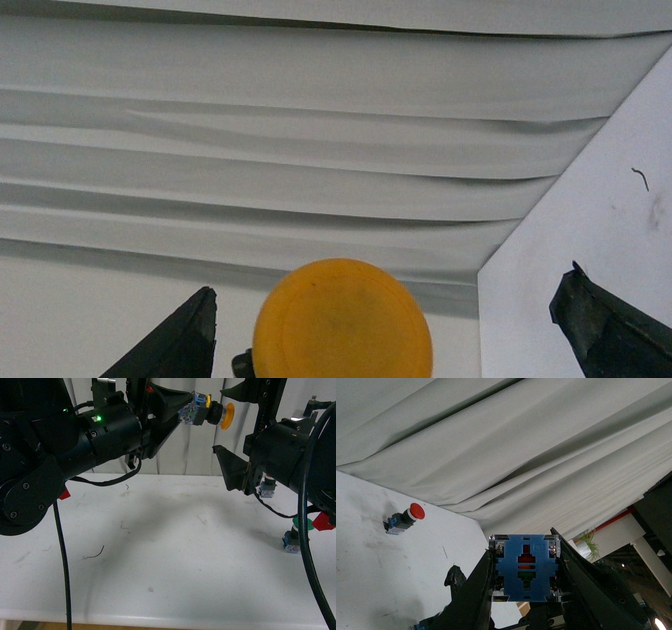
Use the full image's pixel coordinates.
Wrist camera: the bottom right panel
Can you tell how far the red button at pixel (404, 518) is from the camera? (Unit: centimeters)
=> about 41.4 cm
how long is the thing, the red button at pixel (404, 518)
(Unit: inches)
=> about 3.3 in
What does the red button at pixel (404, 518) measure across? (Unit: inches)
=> about 1.4 in
